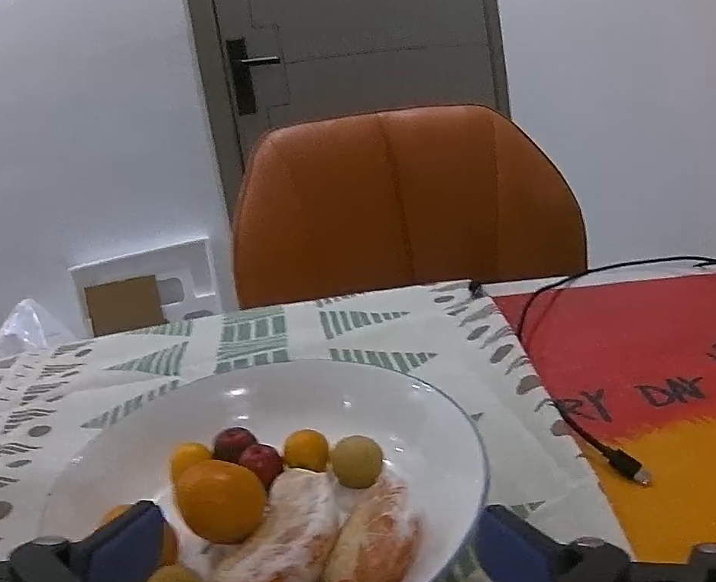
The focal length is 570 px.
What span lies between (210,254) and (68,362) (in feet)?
4.138

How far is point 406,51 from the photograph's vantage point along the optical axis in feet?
5.274

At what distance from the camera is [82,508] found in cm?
24.3

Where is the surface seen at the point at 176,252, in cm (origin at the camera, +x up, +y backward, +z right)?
(12.7, -170.3, -55.7)

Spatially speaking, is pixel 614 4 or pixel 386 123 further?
pixel 614 4

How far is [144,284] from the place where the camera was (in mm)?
1686

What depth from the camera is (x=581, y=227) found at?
0.753 meters

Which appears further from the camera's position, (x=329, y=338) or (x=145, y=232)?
(x=145, y=232)

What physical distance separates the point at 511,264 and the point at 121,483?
0.632 metres

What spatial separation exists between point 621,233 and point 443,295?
0.870 meters

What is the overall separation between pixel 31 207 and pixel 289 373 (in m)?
1.670

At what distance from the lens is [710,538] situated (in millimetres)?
216

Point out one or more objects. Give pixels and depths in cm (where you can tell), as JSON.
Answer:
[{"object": "white plate", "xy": [448, 420], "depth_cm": 27.2}, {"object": "orange", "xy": [220, 502], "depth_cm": 23.3}, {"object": "pale green-yellow round fruit", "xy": [357, 462], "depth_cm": 26.8}, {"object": "black cable", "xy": [628, 465]}]

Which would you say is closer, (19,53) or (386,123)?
(386,123)

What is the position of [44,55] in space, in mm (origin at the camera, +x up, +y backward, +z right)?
(773, -1481, -945)

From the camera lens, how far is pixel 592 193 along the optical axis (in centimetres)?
130.3

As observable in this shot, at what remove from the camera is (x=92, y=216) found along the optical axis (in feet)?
5.445

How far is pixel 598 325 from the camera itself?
0.438 meters
